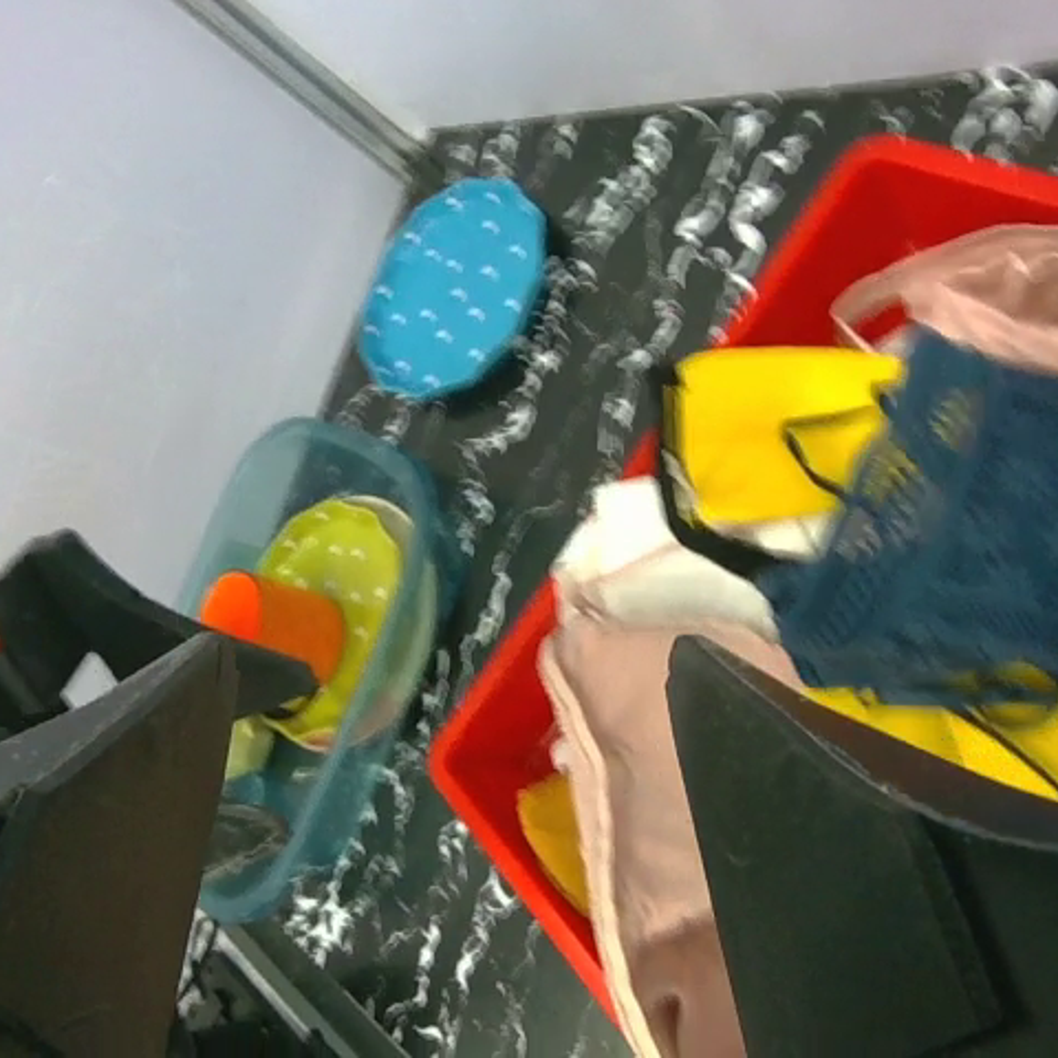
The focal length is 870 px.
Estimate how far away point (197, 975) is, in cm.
70.6
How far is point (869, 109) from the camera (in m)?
0.540
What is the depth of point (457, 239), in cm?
74.8
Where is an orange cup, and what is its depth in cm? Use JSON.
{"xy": [274, 616], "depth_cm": 63.9}
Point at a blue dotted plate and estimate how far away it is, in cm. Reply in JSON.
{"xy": [459, 281], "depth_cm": 73.3}
